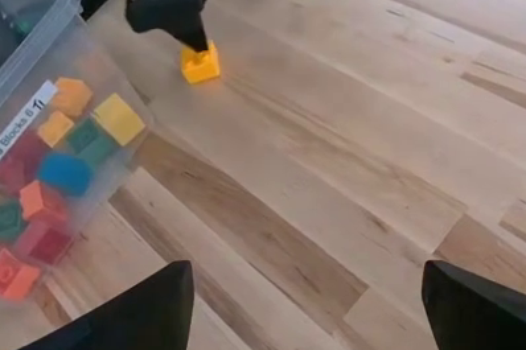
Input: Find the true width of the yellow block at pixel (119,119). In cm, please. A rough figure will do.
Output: 3 cm.
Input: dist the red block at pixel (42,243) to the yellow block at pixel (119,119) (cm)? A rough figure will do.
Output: 12 cm.
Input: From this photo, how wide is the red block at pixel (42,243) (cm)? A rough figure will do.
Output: 3 cm.
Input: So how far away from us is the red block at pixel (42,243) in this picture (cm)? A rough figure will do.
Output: 36 cm.
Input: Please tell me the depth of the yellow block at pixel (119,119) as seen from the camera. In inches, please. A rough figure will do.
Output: 15 in.
